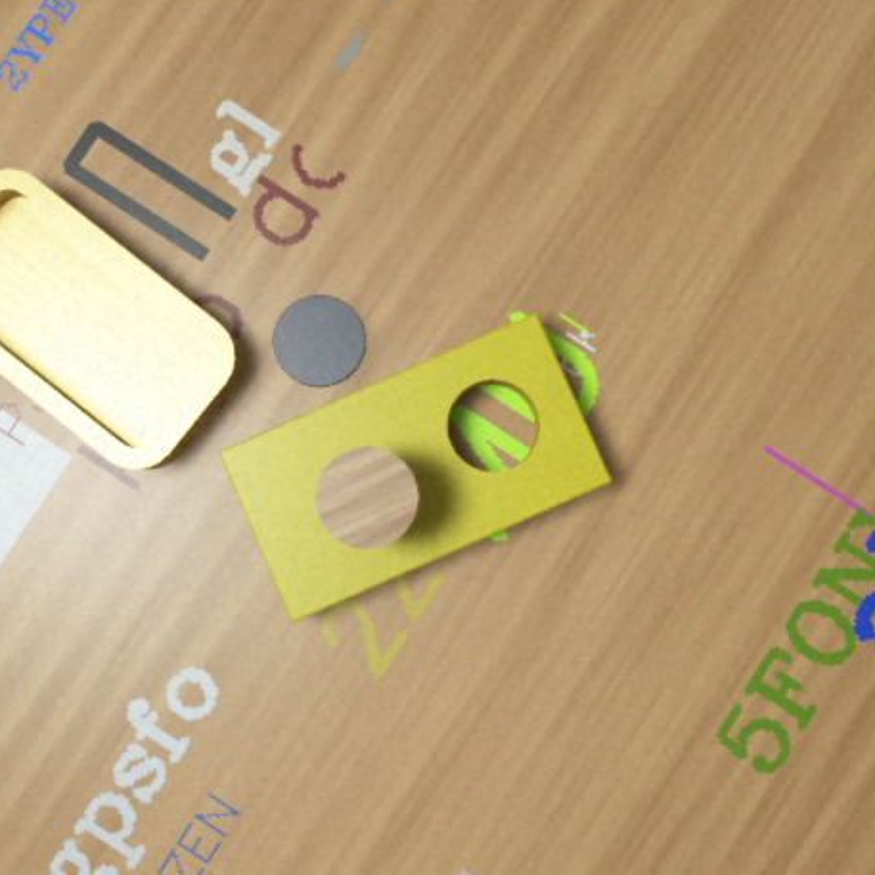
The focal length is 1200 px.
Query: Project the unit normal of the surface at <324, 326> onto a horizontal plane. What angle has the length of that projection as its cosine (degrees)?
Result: 90
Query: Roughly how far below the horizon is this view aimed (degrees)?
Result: 87
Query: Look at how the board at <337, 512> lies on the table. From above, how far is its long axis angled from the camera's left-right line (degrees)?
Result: 24
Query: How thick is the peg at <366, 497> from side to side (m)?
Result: 0.021
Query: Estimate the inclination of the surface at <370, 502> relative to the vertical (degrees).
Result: 90
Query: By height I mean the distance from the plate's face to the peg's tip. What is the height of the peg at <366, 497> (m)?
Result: 0.025
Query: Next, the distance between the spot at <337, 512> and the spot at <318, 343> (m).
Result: 0.055
